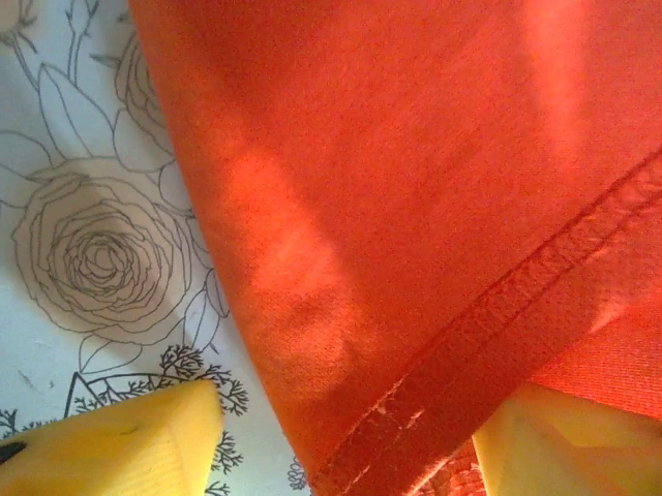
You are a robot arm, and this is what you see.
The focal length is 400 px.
- Distance of the spot at [248, 238] from the lens?
Options: 1.5 inches | 1.0 inches | 3.2 inches | 2.2 inches
- 3.2 inches
- how far away is the spot at [339, 19] from the camera in this shot
Options: 2.9 inches | 5.7 inches | 1.5 inches
- 2.9 inches
- How much distance separates the camera from the spot at [405, 157]?
Options: 3.1 inches | 1.4 inches
- 3.1 inches
- How far into the scene is the spot at [389, 475], counting from the camera?
Options: 1.6 inches | 4.6 inches | 3.2 inches | 2.3 inches
- 3.2 inches
